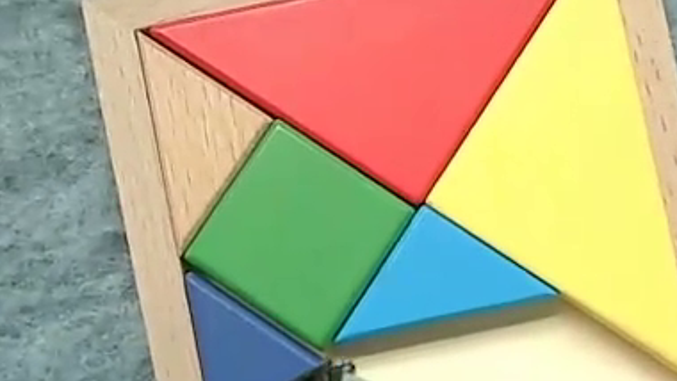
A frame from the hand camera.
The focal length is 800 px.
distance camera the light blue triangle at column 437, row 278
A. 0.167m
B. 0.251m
A. 0.167m

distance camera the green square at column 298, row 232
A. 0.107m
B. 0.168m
B. 0.168m

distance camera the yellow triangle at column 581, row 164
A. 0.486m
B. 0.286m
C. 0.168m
C. 0.168m

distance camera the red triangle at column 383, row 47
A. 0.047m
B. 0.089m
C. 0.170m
C. 0.170m

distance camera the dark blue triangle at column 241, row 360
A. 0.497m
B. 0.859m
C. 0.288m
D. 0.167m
D. 0.167m

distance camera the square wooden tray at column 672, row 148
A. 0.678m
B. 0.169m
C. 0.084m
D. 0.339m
B. 0.169m

